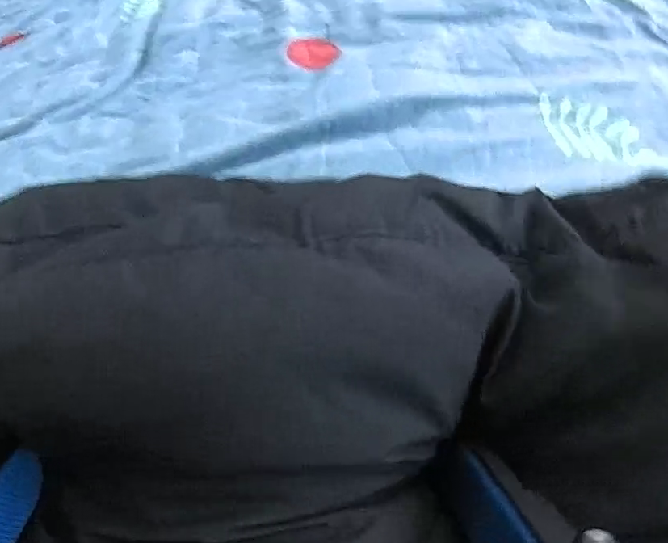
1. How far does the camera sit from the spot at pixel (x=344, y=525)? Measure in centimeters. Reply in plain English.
Seen from the camera, the spot at pixel (x=344, y=525) lies at a depth of 10.6cm.
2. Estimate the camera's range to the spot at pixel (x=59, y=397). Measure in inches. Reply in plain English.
Looking through the camera, the spot at pixel (x=59, y=397) is about 3.4in away.
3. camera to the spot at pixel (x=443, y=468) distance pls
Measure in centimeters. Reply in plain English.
The spot at pixel (x=443, y=468) lies at roughly 11.5cm from the camera.
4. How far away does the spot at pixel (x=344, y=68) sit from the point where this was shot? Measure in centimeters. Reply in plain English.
From the viewpoint of this photo, the spot at pixel (x=344, y=68) is 34.3cm away.
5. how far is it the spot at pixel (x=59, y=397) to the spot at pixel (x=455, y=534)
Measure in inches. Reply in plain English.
Taking depth into account, the spot at pixel (x=59, y=397) and the spot at pixel (x=455, y=534) are 3.7in apart.
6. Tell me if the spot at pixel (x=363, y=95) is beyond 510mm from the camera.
Nope
